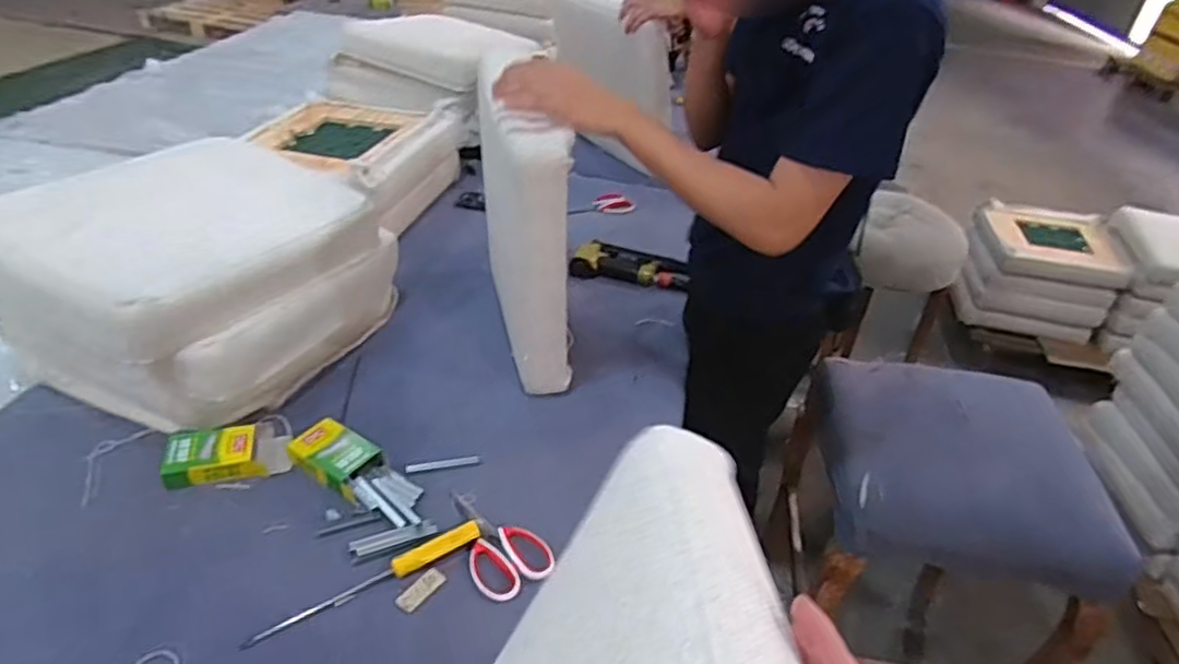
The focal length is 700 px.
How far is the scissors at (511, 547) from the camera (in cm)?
91.3
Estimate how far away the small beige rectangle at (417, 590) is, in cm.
85.0
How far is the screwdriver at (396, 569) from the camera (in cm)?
83.9
